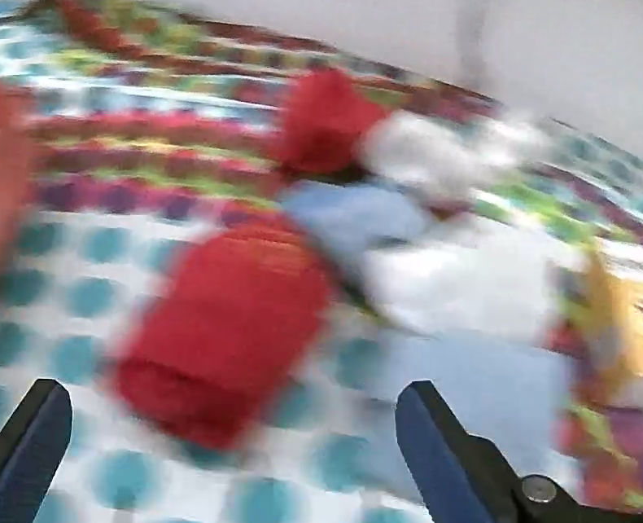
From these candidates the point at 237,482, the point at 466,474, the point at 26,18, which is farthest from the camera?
the point at 26,18

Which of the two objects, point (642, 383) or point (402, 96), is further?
point (402, 96)

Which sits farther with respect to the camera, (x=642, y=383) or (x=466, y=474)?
(x=642, y=383)

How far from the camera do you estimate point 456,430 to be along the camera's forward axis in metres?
0.093

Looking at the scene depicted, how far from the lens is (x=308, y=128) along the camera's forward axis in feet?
0.817

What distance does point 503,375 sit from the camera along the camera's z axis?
168 mm

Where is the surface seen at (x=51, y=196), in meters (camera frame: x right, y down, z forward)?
(-0.150, -0.037, 0.251)

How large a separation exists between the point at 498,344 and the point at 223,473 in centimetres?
11.1

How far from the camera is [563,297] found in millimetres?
254

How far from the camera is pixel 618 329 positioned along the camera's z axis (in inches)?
8.38

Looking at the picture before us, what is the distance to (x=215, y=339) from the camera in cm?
15.5

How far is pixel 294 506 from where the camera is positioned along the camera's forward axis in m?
0.167

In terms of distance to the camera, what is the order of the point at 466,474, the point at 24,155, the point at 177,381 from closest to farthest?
1. the point at 466,474
2. the point at 177,381
3. the point at 24,155

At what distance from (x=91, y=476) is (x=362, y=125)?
206 mm

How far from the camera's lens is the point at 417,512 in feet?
0.560

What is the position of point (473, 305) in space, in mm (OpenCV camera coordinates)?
(57, 16, 180)

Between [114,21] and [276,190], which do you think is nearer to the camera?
[276,190]

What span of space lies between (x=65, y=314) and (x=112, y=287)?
2.6 cm

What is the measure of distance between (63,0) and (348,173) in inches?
12.11

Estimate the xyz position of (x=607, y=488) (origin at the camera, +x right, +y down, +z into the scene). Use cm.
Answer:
(13.3, 9.9, 18.2)

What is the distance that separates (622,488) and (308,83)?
25.6cm

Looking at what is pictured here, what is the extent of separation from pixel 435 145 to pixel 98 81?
248 millimetres

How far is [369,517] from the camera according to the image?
16.7cm
